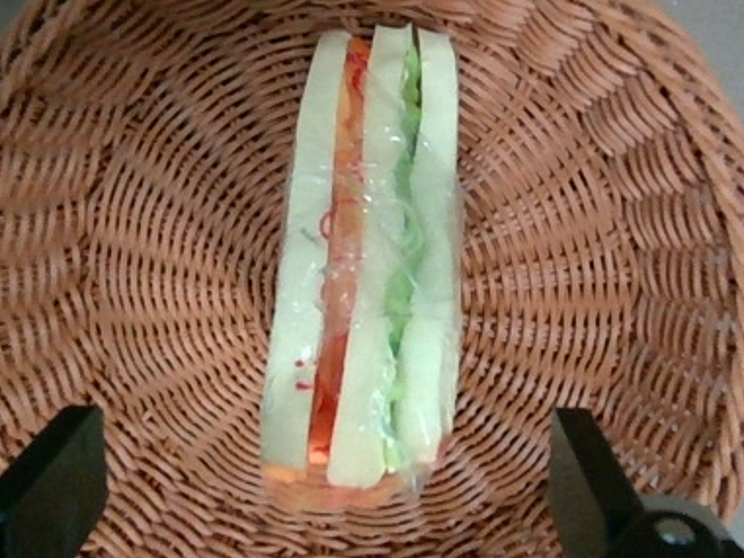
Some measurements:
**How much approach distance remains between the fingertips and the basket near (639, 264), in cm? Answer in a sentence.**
The forward distance from the fingertips along the gripper's pointing direction to the basket near (639, 264) is 11.8cm.

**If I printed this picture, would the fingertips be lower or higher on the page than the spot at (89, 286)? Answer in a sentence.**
The fingertips are lower in the picture.

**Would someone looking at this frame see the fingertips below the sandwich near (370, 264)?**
Yes.

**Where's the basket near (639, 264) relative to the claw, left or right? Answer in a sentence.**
To reach the basket near (639, 264), the hand has to go right.

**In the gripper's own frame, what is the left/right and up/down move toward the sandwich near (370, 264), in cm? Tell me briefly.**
The gripper should go 0.7cm to the right and 2.1cm up.

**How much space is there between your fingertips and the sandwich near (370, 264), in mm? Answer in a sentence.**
The gap from the gripper tips to the sandwich near (370, 264) is around 51mm.

